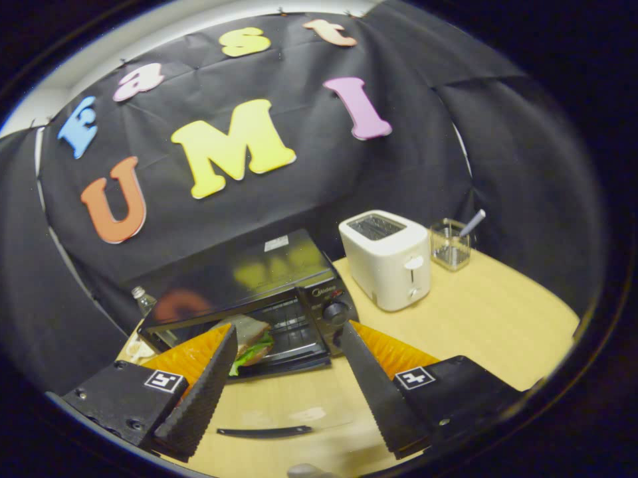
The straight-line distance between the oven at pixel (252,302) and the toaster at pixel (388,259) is 22.7 centimetres.
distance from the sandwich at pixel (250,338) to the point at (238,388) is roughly 12.5 centimetres
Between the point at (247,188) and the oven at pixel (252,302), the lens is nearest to the oven at pixel (252,302).
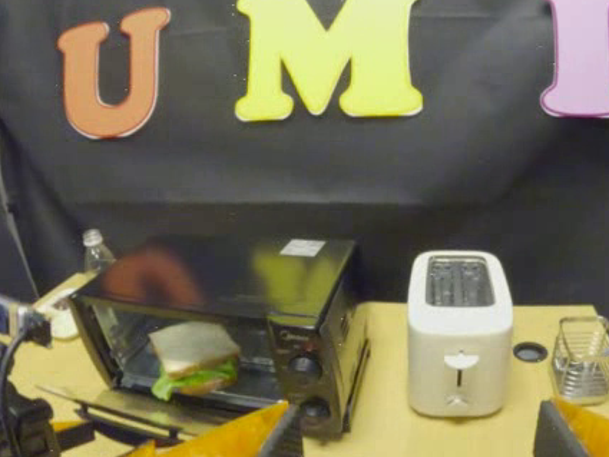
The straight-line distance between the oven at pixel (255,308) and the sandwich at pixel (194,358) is 16.8 centimetres.
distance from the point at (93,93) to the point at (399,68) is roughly 66.4 centimetres
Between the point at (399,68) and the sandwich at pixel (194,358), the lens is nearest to the sandwich at pixel (194,358).
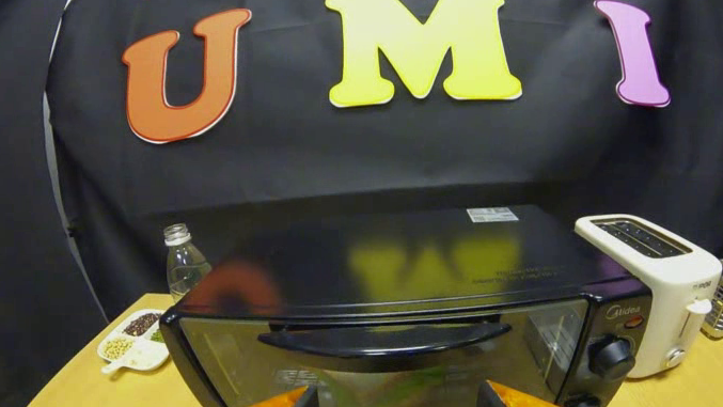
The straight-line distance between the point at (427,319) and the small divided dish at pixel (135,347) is 46.5 centimetres.
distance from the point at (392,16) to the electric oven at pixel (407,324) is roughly 59.1 centimetres
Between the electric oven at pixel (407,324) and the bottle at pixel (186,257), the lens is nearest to the electric oven.
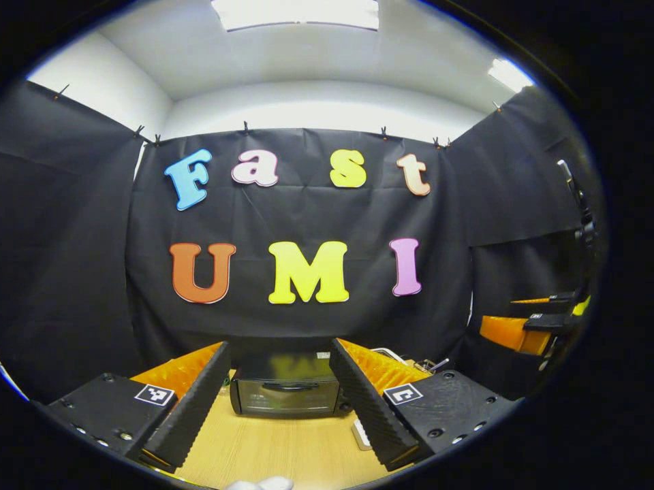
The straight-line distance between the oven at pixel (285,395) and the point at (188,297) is 62.0 centimetres.
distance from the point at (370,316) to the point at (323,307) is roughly 20.9 centimetres
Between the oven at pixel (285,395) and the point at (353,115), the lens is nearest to the oven at pixel (285,395).
